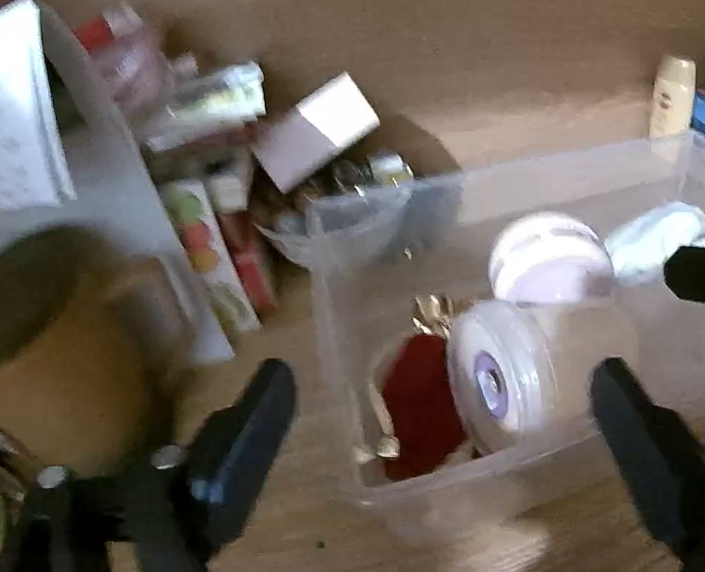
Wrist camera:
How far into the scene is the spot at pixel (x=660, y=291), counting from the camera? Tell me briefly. Close to 178 millimeters.
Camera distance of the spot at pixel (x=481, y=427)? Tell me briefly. Approximately 180 millimeters.
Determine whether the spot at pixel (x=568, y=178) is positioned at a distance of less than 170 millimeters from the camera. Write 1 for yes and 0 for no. 0
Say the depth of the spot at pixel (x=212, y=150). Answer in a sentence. It's 211 millimeters away.
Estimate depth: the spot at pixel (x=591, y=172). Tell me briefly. Roughly 236 millimeters.
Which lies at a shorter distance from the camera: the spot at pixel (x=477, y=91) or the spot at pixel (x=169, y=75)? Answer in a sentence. The spot at pixel (x=169, y=75) is the nearer one.
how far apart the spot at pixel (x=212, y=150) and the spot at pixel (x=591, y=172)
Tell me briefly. Best guess: 214 millimeters.
